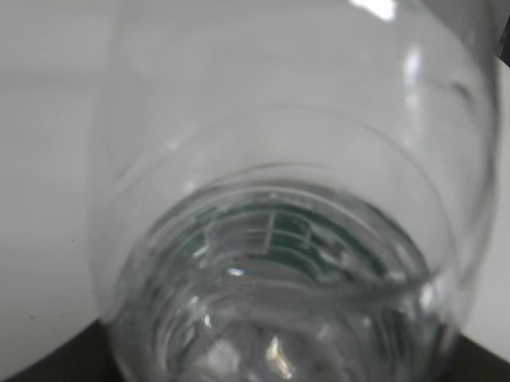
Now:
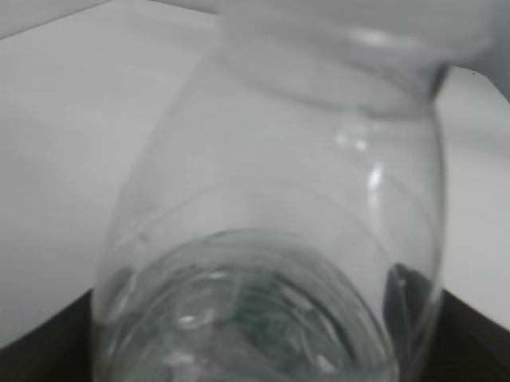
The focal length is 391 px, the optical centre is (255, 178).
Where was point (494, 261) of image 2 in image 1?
[431, 158]
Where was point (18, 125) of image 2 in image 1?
out of view
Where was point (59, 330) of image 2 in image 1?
on the gripper
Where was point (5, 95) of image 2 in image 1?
out of view
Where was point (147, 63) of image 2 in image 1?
[49, 28]
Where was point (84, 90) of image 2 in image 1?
out of view
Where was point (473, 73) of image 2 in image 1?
out of view
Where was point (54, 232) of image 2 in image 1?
out of view
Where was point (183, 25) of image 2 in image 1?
out of view
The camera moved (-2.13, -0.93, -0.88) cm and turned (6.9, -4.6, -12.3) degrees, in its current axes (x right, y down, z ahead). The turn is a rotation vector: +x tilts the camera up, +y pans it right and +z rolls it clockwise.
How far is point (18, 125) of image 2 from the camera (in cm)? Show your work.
In image 1: out of view, so can't triangulate
Depth ≈ 29.2 cm
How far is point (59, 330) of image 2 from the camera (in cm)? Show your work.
In image 1: it moves with the camera, so can't triangulate
Depth ≈ 7.8 cm
